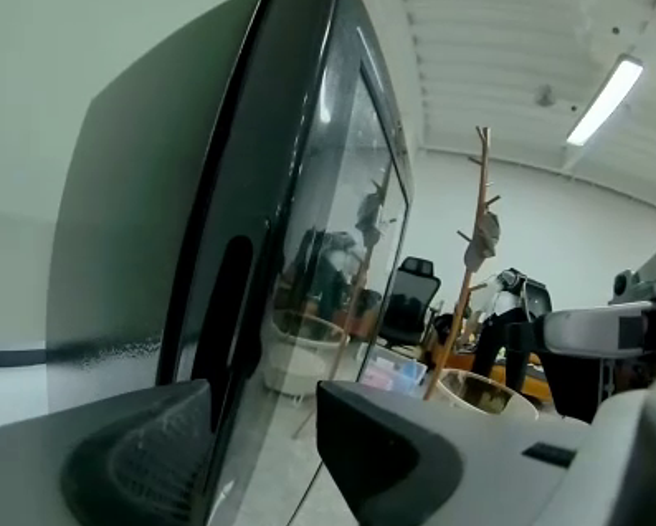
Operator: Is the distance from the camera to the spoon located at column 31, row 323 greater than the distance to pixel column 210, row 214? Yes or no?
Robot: Not in the image
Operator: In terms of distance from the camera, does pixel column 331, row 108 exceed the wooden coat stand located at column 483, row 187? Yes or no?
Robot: No
